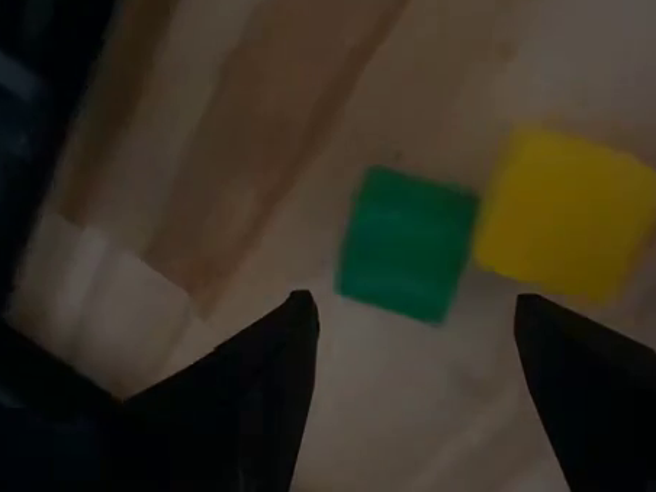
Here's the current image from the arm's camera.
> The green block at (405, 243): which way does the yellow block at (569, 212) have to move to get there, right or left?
left
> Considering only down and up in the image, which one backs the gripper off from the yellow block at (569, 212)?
down
